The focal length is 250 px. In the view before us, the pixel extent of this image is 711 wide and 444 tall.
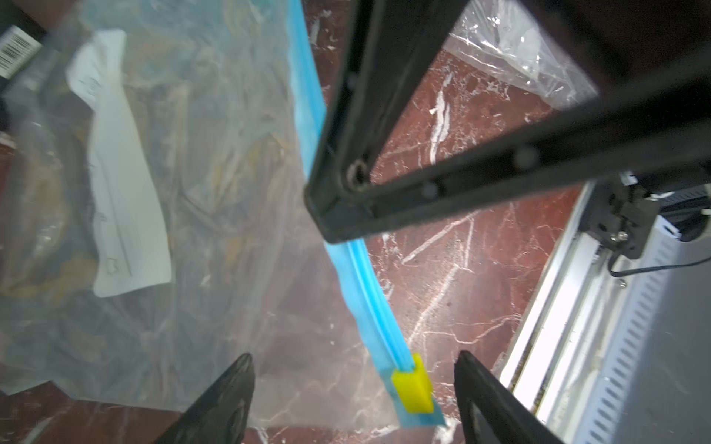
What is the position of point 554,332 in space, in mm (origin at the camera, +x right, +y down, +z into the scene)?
(216, 113, 269)

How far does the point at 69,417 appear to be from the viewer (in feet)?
0.71

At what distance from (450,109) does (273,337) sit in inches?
12.08

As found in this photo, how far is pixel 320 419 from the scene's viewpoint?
0.774 ft

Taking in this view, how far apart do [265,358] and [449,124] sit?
30.9cm

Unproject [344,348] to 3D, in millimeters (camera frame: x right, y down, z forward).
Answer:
(-10, 119, 247)

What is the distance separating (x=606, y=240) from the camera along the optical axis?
0.28 meters

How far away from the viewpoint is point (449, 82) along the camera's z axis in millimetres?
303

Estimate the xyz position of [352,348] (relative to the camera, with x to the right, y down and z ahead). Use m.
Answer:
(-0.002, 0.119, 0.248)

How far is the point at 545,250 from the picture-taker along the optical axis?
283 mm

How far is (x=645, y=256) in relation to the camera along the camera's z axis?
0.29 m

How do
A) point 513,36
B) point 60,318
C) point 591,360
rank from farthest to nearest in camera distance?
1. point 513,36
2. point 591,360
3. point 60,318

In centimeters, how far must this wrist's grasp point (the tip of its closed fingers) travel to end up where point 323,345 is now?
16.7

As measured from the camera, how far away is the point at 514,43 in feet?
1.02

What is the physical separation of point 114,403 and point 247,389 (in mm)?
241

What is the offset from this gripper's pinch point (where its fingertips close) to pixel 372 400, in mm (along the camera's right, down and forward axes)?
(17, 114, 147)

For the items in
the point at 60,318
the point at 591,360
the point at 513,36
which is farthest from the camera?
the point at 513,36

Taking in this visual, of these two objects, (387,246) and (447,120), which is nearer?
(387,246)

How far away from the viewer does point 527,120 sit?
1.002 feet

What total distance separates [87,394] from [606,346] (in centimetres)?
51.5

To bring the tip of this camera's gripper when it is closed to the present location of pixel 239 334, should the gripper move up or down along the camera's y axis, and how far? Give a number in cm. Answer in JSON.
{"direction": "down", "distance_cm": 5.2}

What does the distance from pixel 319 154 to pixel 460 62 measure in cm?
33.2

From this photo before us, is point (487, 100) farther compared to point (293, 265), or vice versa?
point (487, 100)

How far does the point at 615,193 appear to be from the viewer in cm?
29.2

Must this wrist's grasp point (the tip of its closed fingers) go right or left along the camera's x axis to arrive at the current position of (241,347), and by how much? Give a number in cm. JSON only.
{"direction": "left", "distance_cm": 10.9}

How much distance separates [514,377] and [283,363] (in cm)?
23.7

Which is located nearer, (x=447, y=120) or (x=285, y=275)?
(x=285, y=275)
